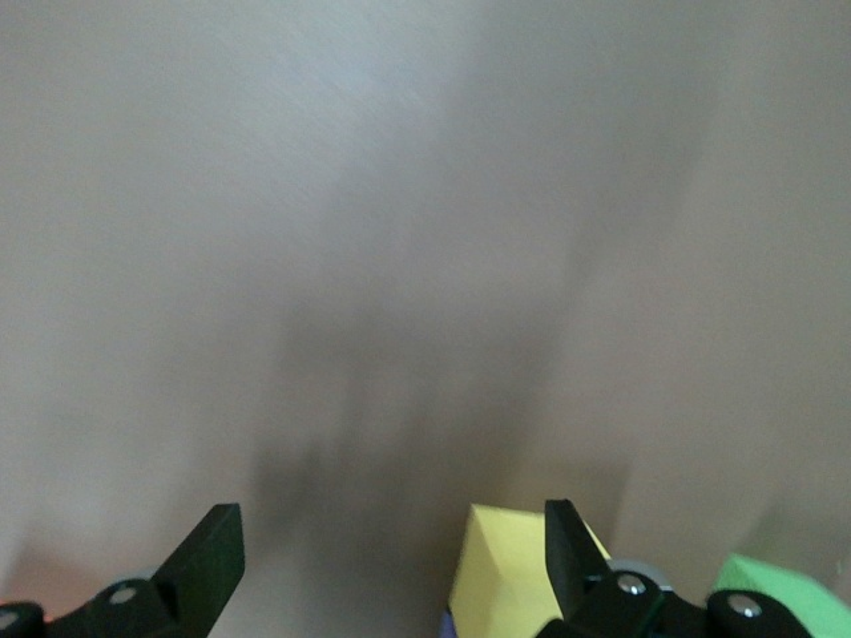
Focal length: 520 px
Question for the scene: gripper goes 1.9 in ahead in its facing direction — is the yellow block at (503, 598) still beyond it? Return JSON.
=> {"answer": false}
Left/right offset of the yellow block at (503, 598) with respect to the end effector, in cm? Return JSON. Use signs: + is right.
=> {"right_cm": 4.2}
